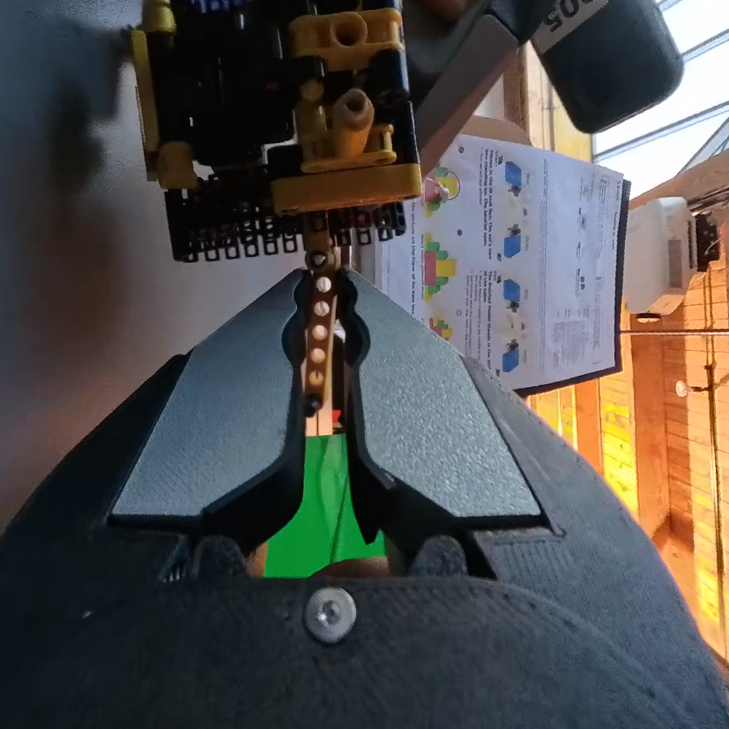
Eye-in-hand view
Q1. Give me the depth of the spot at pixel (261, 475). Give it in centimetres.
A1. 7.1

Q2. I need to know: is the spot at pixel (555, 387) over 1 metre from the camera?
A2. nope

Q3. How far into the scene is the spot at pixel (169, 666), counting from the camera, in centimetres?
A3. 4.8

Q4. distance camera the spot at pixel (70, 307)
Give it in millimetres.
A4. 100

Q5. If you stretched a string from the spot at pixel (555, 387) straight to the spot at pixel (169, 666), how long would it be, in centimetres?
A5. 59.4

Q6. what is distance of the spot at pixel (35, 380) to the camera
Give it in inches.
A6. 3.6

